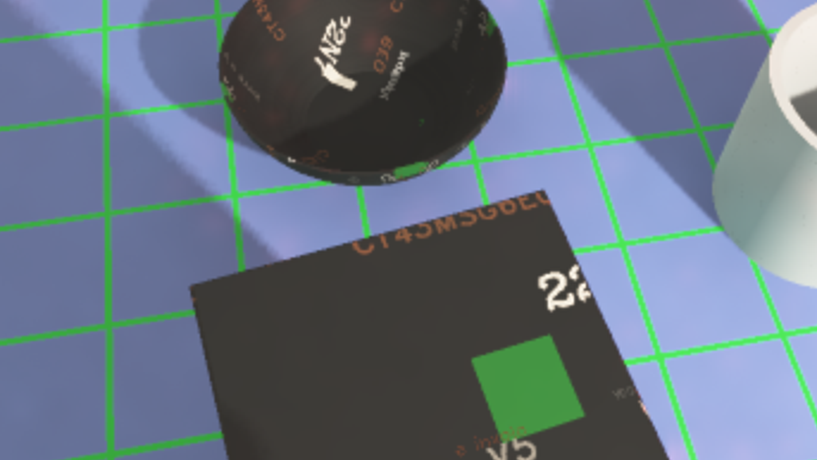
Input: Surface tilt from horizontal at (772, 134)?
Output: 90 deg
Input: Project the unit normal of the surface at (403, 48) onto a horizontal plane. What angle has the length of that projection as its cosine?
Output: 45 deg
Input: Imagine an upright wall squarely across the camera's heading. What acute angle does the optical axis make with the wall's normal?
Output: 59 deg
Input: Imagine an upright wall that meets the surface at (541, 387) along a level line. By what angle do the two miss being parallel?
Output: 90 deg
